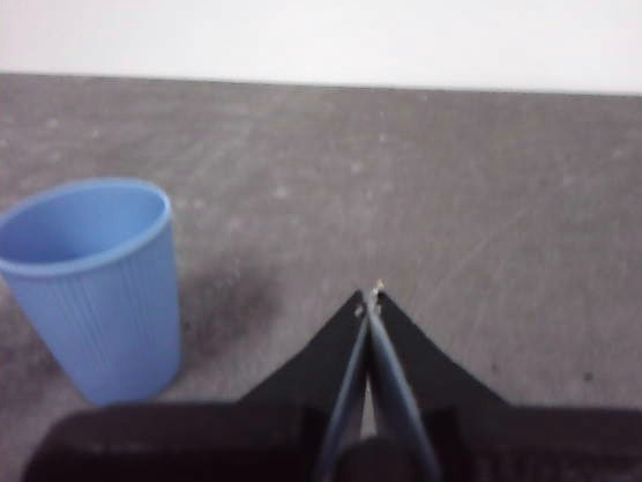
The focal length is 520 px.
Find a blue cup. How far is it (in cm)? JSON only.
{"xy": [68, 286], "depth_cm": 22.9}
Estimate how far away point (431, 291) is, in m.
0.363
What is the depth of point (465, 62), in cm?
71.2
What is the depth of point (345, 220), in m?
0.447
